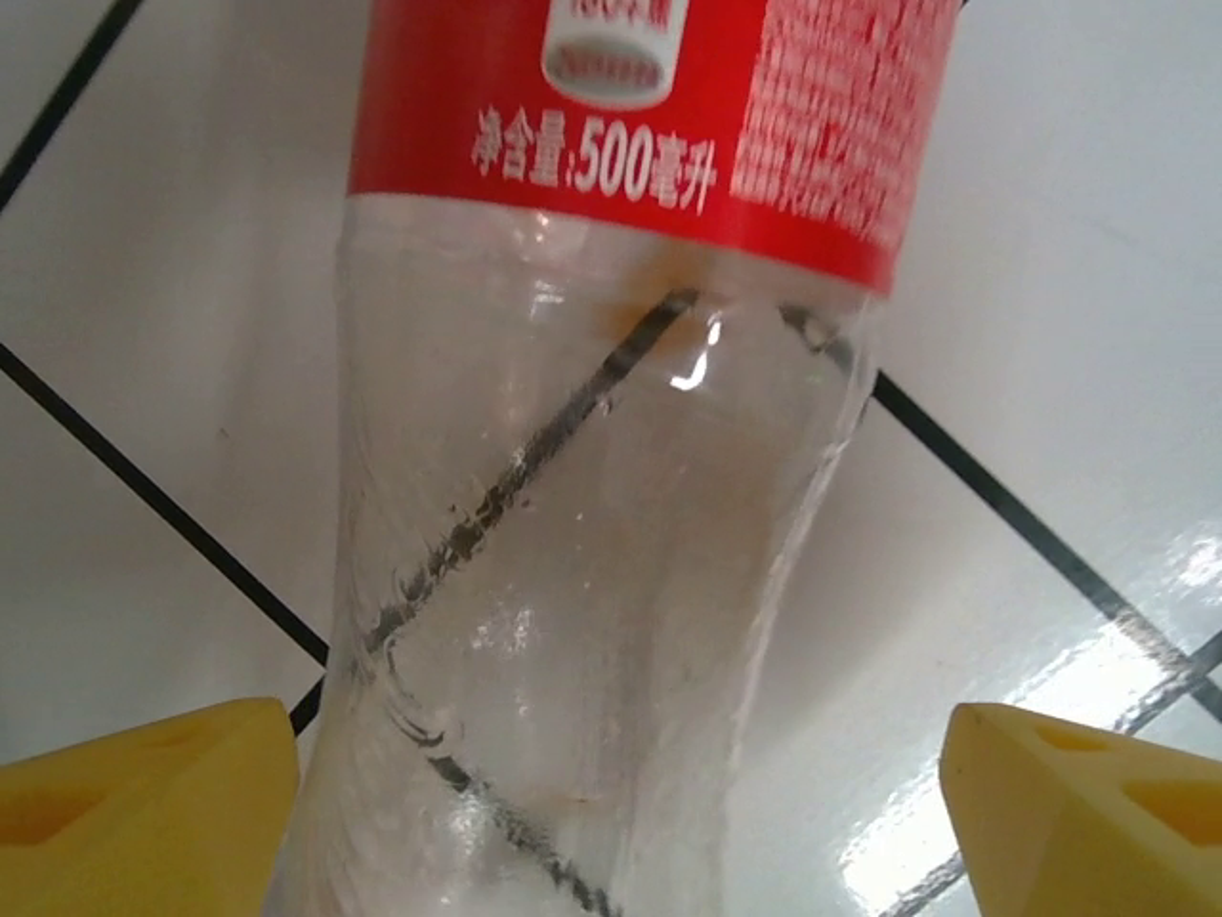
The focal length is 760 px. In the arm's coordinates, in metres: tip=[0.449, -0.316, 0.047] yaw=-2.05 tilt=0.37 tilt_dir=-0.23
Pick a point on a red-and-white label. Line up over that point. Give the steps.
Red-and-white label: pixel (753, 125)
Spot straight below the gripper: (637, 644)
Gap right in the image ≈ 0.013 m
Gap up in the image ≈ 0.064 m
Image right, in the arm's axes = (cos(yaw), sin(yaw)) = (cos(-2.05), sin(-2.05)) = (-0.461, -0.887)
Image up, in the arm's axes = (-sin(yaw), cos(yaw)) = (0.887, -0.461)
Move = gap right × image right + gap up × image up = 0.013 × (-0.461, -0.887) + 0.064 × (0.887, -0.461) = (0.051, -0.041) m
New position = tip + move = (0.449, -0.316) + (0.051, -0.041) = (0.500, -0.357) m
Distance to move = √(0.051² + (-0.041)²) = 0.065 m
Lined up before the move (within 0.02 m)? 0.065 ≥ 0.02, so no
